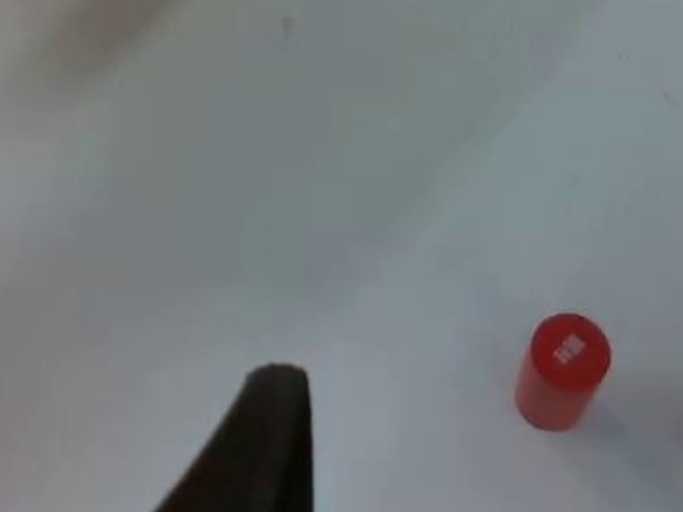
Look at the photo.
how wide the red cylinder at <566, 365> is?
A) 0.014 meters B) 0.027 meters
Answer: B)
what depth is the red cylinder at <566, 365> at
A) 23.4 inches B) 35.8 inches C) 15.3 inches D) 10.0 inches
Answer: C)
